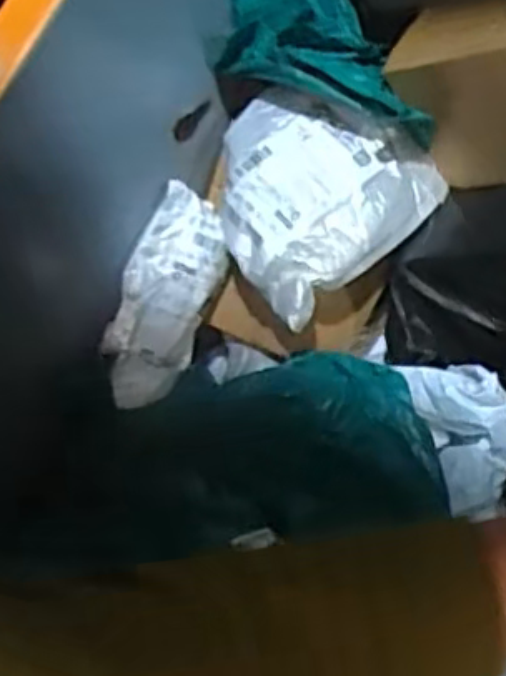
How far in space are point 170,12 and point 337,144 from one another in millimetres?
193

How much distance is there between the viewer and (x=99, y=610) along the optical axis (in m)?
0.348

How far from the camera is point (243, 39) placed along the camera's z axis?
2.228ft

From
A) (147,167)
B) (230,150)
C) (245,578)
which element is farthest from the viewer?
(147,167)

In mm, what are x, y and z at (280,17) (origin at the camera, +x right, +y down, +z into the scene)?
(20, -231, 687)

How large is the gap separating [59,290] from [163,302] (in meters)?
0.194

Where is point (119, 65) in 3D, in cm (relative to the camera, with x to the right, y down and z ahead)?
(-10.6, -21.8, 78.0)

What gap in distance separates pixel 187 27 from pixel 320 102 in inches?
5.81

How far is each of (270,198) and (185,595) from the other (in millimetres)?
358

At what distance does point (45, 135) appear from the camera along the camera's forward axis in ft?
2.655

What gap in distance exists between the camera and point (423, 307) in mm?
679

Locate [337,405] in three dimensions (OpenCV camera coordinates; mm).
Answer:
(56, 44, 640)

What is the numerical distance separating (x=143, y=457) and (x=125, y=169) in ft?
0.818

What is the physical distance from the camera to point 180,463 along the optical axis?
693 millimetres

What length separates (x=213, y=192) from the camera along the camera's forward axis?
0.777 meters

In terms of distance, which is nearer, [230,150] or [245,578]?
[245,578]

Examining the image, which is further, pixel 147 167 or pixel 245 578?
pixel 147 167

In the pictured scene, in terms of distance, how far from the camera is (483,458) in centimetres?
64.7

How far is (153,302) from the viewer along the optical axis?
2.405ft

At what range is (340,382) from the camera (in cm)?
65.3

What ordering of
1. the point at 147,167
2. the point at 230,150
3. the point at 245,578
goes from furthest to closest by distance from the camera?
the point at 147,167 > the point at 230,150 > the point at 245,578

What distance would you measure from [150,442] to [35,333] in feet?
0.508
